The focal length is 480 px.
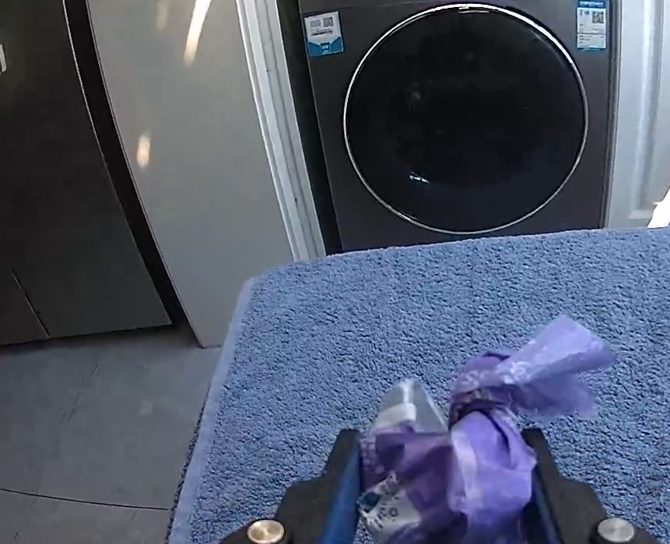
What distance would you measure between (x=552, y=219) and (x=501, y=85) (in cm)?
31.9

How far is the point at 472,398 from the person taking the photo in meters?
0.11

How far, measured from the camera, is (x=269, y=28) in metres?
0.84

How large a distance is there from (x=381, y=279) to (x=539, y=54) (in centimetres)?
62.8

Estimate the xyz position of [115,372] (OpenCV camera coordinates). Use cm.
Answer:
(-61.7, 25.4, 120.4)

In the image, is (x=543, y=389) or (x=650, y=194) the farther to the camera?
(x=650, y=194)

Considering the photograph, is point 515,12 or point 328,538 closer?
point 328,538

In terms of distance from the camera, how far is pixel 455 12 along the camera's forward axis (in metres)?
0.75

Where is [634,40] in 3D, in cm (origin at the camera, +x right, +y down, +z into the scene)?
(56.8, -49.2, 74.7)

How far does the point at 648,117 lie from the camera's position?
82.8 cm

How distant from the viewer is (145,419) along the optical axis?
1.04 m

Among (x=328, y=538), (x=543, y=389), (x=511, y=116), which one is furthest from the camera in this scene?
(x=511, y=116)

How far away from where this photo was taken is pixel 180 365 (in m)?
1.17

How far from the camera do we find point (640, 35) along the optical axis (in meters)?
0.74

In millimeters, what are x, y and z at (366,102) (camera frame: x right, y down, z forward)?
(48, -322, 870)

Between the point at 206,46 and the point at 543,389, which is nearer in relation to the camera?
the point at 543,389

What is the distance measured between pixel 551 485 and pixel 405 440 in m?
0.04

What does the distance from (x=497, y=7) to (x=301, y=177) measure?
0.52 metres

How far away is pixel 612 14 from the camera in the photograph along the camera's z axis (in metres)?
0.72

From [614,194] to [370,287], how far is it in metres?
0.82

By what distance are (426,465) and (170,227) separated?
1003 mm

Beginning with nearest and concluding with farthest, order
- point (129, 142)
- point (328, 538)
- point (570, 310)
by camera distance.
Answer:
point (328, 538)
point (570, 310)
point (129, 142)

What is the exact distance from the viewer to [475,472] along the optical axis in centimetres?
8.6
